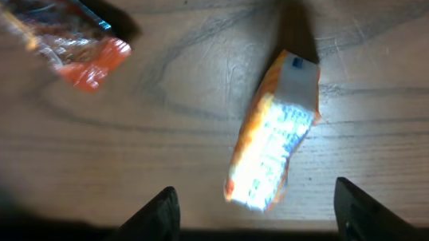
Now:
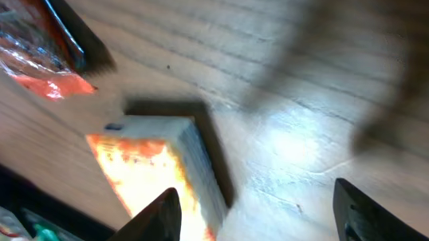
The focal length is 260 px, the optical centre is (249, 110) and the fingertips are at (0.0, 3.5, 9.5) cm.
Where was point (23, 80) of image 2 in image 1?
[69, 71]
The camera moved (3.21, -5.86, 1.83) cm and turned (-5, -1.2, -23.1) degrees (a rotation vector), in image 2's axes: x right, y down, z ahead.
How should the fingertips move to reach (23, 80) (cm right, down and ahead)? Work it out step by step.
Same point in image 1: (69, 71)
Lens distortion: small
Corrected for the turn = (69, 71) rotated by (5, 1.2, 23.1) degrees = (106, -19)
Shift in y = -19 - 80 = -99 px
Pixels from centre = -19 - 110 = -129 px
Depth = (focal length × move down - pixels from centre × move ahead) / shift = (260 × (-5.86) - (-129) × 1.83) / (-99) = (-1523.6 - (-236.07)) / (-99) = -1287.53 / (-99) = 13.0 cm
Right of the camera ≈ -11.5 cm
Down from the camera ≈ -1.5 cm
Offset = (right, down, depth) - fingertips = (-11.5, -1.5, 13.0) - (0.0, 3.5, 9.5) = (-11.5, -5.0, 3.5) cm
Would the fingertips close on that exact spot? no
